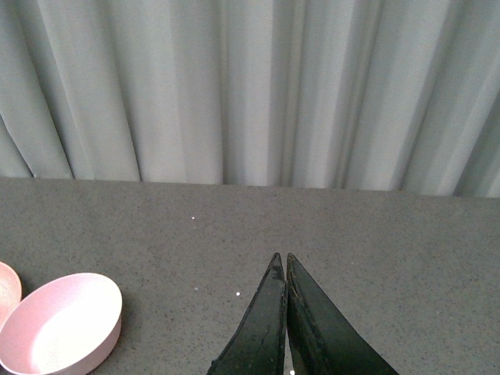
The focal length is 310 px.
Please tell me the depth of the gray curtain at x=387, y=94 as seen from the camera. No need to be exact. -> 563mm
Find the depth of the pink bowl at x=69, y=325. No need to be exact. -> 373mm
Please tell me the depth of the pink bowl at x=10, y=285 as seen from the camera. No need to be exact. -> 406mm
